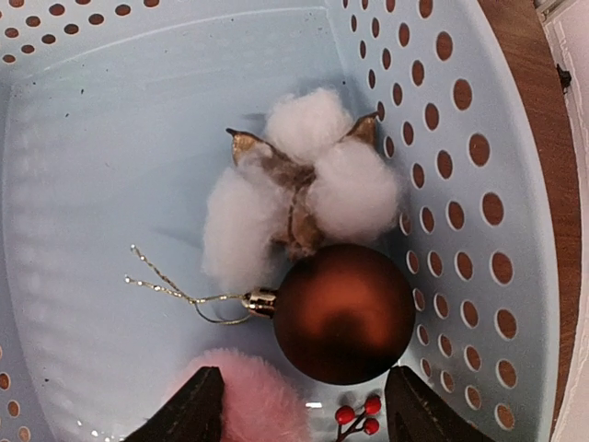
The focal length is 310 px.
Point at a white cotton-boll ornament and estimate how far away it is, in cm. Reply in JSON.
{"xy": [354, 193], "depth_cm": 9.5}
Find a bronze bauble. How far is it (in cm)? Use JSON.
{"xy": [344, 313], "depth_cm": 8.8}
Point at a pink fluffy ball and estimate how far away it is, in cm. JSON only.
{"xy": [264, 410], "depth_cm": 9.0}
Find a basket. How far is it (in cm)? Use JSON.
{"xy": [121, 91], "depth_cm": 12.6}
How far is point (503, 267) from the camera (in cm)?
6.5
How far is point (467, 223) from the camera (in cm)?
7.7
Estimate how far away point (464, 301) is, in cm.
8.2
